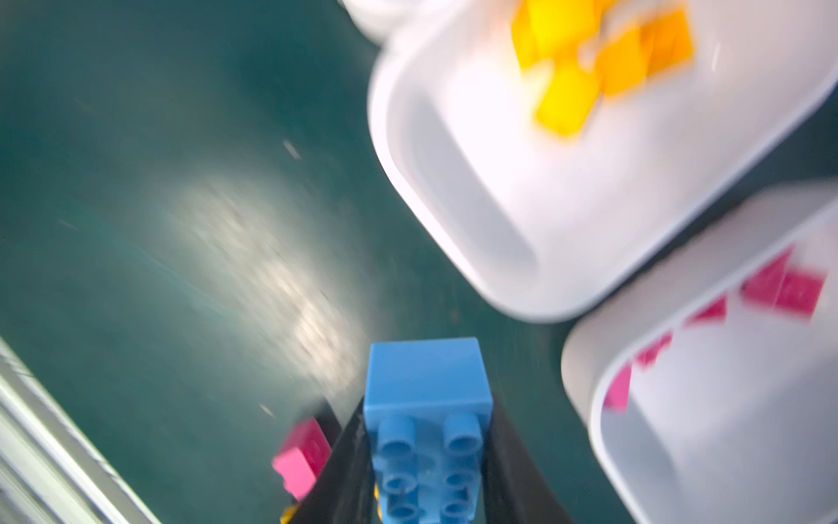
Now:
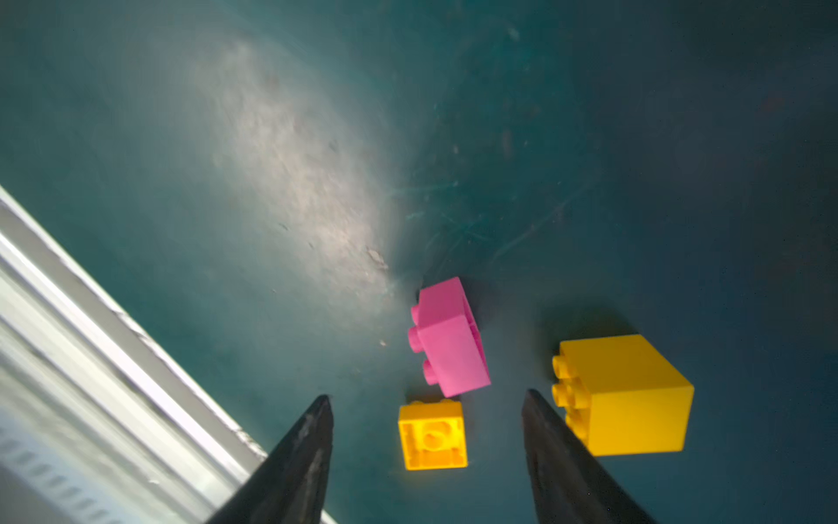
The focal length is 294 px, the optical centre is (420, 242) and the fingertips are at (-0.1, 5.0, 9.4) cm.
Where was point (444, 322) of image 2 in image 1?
[289, 452]
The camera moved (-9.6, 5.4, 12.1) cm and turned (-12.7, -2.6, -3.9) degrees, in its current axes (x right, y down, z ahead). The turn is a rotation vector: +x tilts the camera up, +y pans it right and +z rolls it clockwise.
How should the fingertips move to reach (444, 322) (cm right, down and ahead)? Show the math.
Same point in image 1: (289, 452)
Lens distortion: small
With the camera's turn undone = (289, 452) rotated by (12.7, 2.6, 3.9) degrees = (308, 356)
Shift in x = 308 - 444 = -136 px
Pixels from centre = 308 - 420 = -112 px
Depth = (focal length * move right - pixels from centre * move ahead) / shift = (294 * (-9.6) - (-112) * 12.1) / (-136) = (-2822.4 - (-1355.2)) / (-136) = -1467.2 / (-136) = 10.8 cm
Right of the camera ~ 0.9 cm
Down from the camera ~ 2.7 cm
Offset = (right, down, depth) - fingertips = (0.9, 2.7, 10.8) - (-0.1, 5.0, 9.4) = (1.0, -2.3, 1.4) cm
Between the fingers? no
